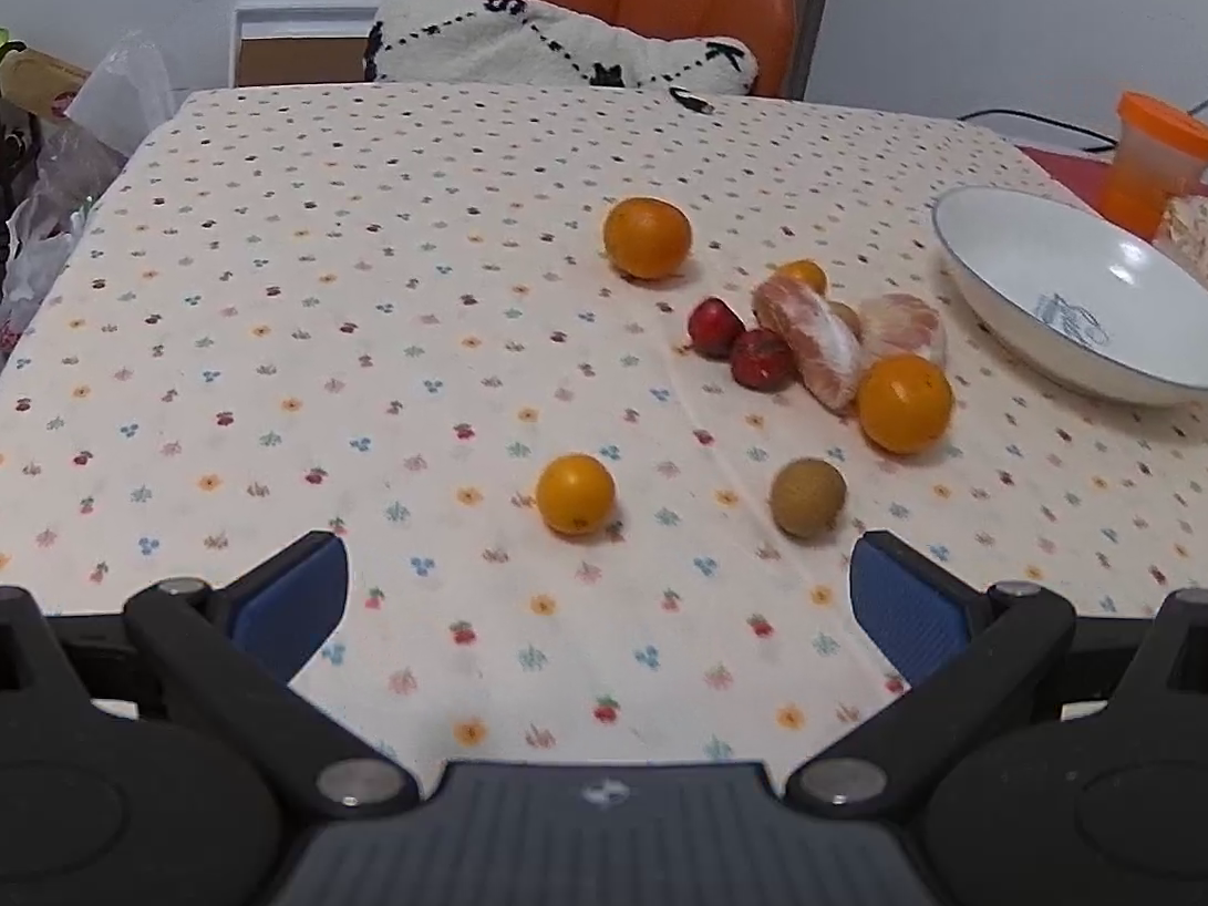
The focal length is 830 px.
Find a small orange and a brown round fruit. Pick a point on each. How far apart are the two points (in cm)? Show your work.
Small orange: at (644, 233), depth ≈ 37.7 cm
Brown round fruit: at (811, 487), depth ≈ 26.3 cm
Offset in the image plane ≈ 11.0 cm
Depth offset = 37.7 − 26.3 = 11.4 cm
Total distance = √(offset in the image plane² + depth offset²) = √(11.0² + 11.4²) = 15.8 cm
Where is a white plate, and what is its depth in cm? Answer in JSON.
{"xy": [1075, 292], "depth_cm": 44.6}
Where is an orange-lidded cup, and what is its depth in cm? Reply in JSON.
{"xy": [1167, 147], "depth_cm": 52.9}
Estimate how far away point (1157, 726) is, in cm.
5.7
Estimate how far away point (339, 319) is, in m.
0.337
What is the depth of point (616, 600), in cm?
24.0
